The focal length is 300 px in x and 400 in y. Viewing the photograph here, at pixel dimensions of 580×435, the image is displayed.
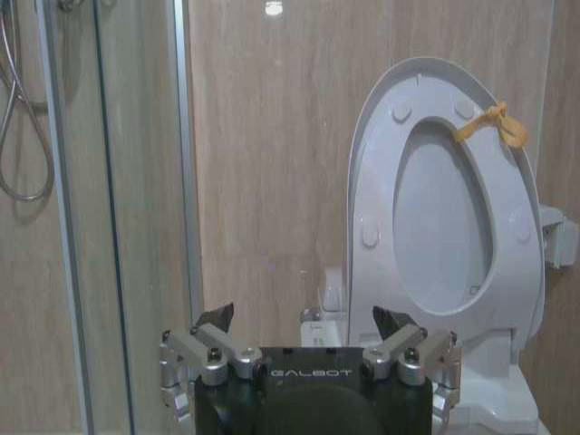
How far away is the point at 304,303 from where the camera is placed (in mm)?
947

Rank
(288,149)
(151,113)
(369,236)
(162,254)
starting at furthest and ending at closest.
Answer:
(288,149), (162,254), (151,113), (369,236)

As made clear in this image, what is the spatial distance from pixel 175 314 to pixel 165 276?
0.343ft

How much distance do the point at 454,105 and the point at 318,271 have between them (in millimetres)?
515

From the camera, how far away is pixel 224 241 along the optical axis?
36.29 inches

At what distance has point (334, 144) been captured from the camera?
892mm

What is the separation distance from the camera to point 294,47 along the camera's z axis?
2.837ft

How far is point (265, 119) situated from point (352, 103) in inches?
10.35

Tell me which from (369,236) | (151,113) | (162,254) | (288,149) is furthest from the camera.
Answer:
(288,149)

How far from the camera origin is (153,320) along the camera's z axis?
0.75 metres

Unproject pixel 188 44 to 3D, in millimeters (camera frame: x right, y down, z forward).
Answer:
(-309, -391, 849)

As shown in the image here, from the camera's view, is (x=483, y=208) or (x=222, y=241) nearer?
(x=483, y=208)

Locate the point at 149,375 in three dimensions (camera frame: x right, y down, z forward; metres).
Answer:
(-0.336, 0.265, 0.682)

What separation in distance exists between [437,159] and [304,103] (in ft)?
1.33

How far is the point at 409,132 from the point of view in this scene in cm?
59.7

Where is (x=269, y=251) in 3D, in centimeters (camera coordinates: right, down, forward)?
(-7.7, 6.5, 92.7)

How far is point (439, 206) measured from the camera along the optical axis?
0.64m

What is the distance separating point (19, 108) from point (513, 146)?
4.256 feet

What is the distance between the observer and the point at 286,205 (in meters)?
0.91

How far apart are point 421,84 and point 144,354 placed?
78.0cm

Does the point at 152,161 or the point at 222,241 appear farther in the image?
the point at 222,241

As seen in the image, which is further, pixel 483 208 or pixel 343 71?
pixel 343 71

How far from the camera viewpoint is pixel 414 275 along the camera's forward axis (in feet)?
2.10
